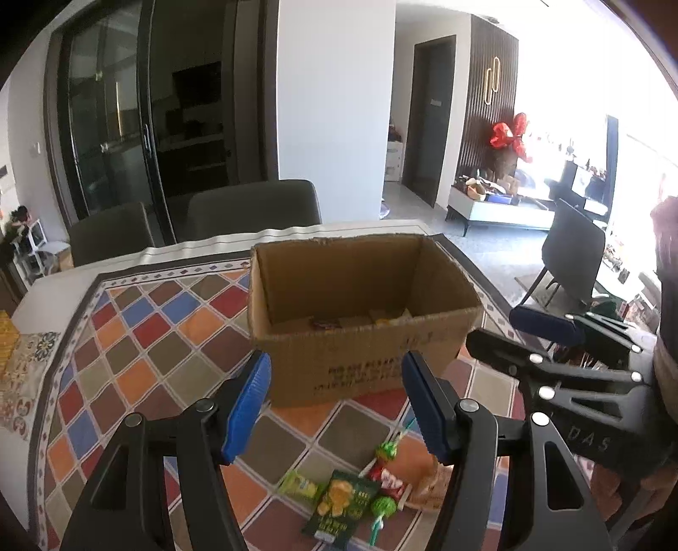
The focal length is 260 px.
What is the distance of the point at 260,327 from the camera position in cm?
25.2

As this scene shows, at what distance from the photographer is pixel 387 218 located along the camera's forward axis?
2.482 meters

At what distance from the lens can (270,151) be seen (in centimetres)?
116.9

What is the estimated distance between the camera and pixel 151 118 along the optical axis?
3.054ft

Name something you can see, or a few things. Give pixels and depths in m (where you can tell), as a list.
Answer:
- checked tablecloth [140, 339]: 0.359 m
- open cardboard box [365, 322]

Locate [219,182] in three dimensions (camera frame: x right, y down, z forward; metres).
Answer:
(-1.468, -1.334, 2.855)

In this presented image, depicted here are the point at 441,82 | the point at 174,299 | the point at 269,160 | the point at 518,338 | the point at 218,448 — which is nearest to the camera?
the point at 218,448

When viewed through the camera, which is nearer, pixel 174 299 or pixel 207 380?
pixel 207 380

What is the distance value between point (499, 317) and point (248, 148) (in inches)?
58.20

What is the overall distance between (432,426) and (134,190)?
1.861 meters

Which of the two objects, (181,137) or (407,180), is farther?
(407,180)

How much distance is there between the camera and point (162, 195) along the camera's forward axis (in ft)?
4.042

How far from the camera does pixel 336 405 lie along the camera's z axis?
30.7 cm

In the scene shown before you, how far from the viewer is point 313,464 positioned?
0.806 ft

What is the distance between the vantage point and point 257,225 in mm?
667

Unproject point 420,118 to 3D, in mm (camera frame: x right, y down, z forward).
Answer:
(1115, -2239, 2774)

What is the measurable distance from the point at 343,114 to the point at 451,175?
1.663 metres

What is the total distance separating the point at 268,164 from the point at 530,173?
2.930 metres
